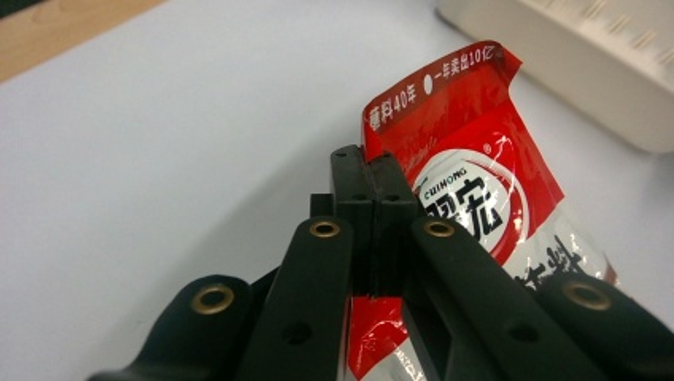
farther from camera (the spot at (439,257) vs the spot at (189,227)): the spot at (189,227)
the red packet at (468,159) depth value: 170 millimetres
the spot at (409,38) distance to camera: 277 millimetres
the spot at (83,103) distance from viewpoint: 201 millimetres
the spot at (83,103) ↔ the red packet at (468,159) distance: 219 millimetres
front-most of the spot at (474,89), the spot at (355,142): the spot at (474,89)
depth to the spot at (218,243): 178 millimetres
